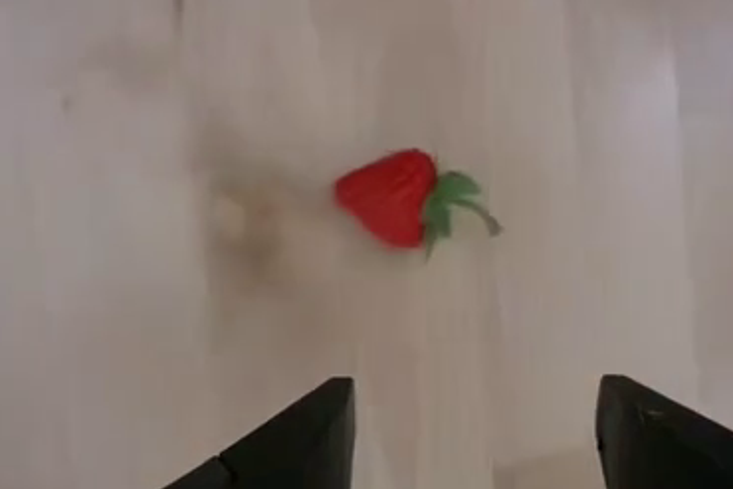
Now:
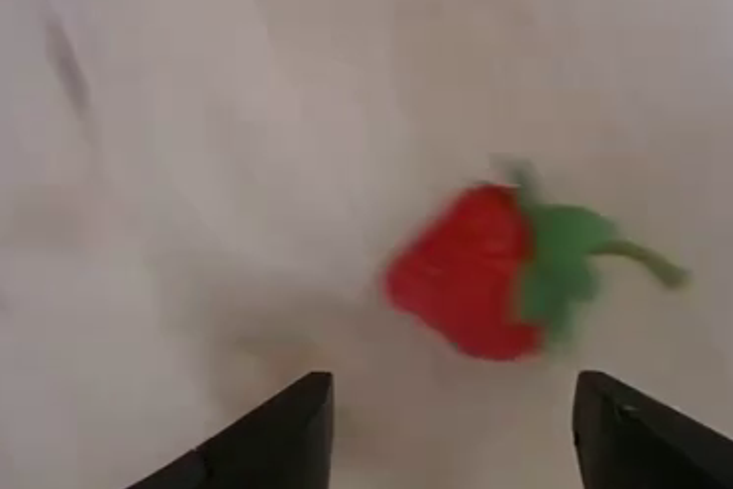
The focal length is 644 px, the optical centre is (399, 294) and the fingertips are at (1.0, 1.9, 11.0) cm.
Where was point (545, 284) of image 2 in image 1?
[435, 207]
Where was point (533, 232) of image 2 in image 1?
[436, 183]
